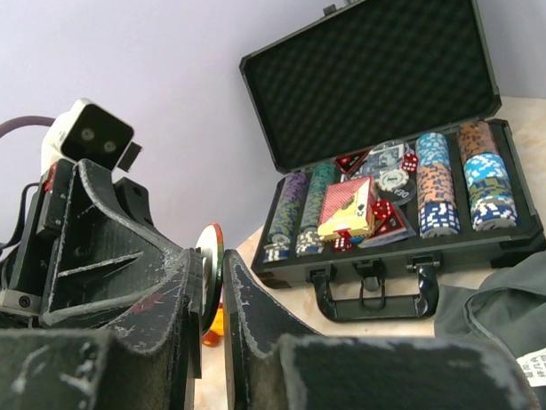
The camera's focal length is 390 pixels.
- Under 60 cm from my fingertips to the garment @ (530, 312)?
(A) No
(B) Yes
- (B)
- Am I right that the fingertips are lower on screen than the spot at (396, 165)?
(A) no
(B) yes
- (B)
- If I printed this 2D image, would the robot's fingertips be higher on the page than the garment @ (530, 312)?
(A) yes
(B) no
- (A)
